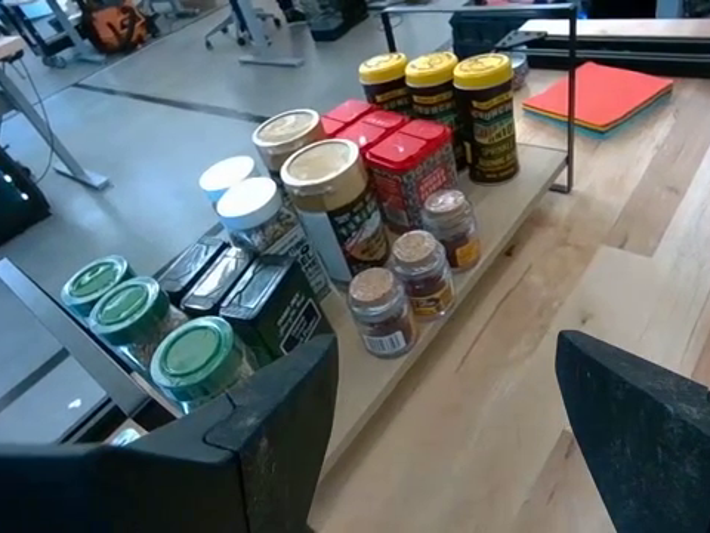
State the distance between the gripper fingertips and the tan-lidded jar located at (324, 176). Around 23.4 centimetres.
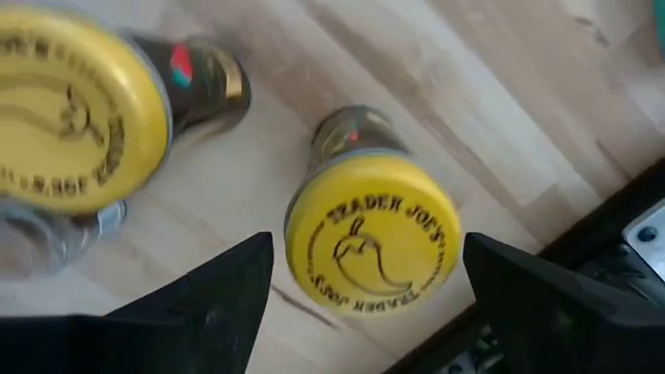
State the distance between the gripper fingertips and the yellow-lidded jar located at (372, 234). Around 2.0 centimetres.
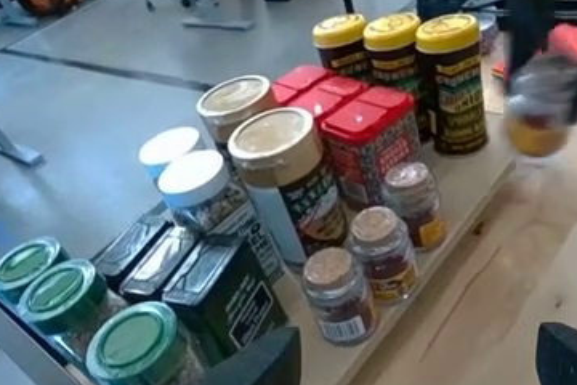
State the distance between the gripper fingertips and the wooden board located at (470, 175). Around 34.7 centimetres.
